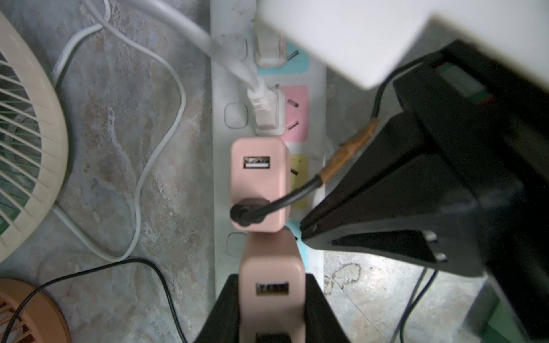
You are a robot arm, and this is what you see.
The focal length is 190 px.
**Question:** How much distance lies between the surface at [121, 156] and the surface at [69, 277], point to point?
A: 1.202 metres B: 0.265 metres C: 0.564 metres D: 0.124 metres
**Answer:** D

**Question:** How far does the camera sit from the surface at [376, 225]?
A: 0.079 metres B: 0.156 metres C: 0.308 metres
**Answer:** A

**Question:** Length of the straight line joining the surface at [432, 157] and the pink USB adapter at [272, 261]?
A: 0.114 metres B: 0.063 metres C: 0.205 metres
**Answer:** B

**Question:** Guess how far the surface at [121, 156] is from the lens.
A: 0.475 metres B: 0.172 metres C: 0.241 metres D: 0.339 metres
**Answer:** B

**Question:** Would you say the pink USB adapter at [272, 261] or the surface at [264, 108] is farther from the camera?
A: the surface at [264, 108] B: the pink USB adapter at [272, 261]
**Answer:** A

